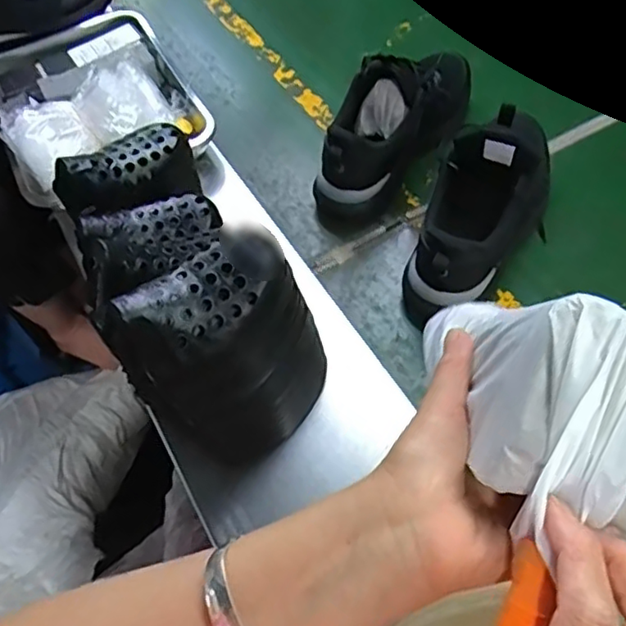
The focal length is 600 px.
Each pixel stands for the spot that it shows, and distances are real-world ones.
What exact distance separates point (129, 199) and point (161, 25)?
1.739 feet

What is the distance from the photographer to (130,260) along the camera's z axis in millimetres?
491

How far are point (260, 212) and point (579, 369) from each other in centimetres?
58.8

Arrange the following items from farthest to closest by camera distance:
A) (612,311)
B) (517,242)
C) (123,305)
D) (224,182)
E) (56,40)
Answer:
1. (56,40)
2. (224,182)
3. (517,242)
4. (123,305)
5. (612,311)

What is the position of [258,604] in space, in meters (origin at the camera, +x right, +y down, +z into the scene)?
(-0.022, 0.117, 0.242)

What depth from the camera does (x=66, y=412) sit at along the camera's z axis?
103.5 centimetres

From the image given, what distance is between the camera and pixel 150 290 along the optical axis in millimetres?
453

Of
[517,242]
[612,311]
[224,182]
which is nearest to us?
[612,311]

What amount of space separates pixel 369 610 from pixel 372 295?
1.637 ft

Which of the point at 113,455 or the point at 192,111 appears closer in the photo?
the point at 192,111

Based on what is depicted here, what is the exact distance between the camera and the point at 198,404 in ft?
1.640

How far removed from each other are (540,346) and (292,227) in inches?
21.92

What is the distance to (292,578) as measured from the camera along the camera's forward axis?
9.49 inches

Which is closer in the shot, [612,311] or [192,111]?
[612,311]

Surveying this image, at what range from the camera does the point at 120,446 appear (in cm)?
99.8

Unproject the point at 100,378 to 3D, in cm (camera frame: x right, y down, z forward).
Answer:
(-38.7, 11.9, 109.2)

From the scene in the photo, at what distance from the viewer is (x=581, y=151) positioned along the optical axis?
805 mm

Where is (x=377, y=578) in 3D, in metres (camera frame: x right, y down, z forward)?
(0.025, 0.105, 0.237)

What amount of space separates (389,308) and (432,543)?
1.569 ft

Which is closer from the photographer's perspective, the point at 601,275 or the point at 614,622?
the point at 614,622

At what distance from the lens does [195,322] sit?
45.9 cm

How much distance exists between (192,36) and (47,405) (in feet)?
2.209

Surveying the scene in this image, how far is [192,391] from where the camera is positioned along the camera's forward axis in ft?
1.606
